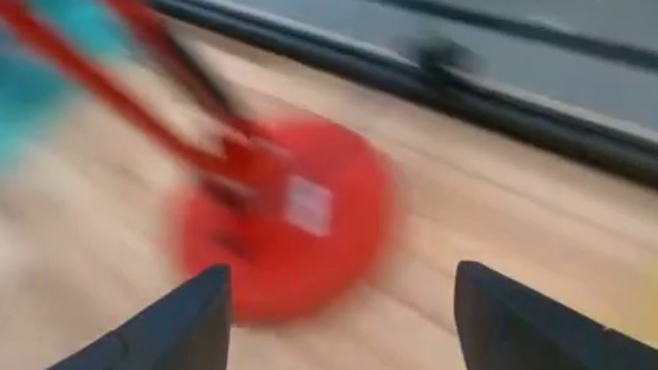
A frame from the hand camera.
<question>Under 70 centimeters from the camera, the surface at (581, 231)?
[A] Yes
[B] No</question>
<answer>[A]</answer>
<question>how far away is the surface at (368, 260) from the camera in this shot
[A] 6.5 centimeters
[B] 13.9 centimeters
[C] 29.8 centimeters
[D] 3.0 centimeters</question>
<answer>[C]</answer>
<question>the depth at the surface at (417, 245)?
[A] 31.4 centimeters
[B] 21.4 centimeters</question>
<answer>[A]</answer>
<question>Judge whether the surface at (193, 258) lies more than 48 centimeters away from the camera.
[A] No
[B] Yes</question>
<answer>[A]</answer>
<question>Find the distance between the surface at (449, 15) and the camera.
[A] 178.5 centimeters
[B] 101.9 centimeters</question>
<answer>[A]</answer>
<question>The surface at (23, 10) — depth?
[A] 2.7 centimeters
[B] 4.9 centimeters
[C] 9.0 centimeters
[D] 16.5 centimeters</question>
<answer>[D]</answer>
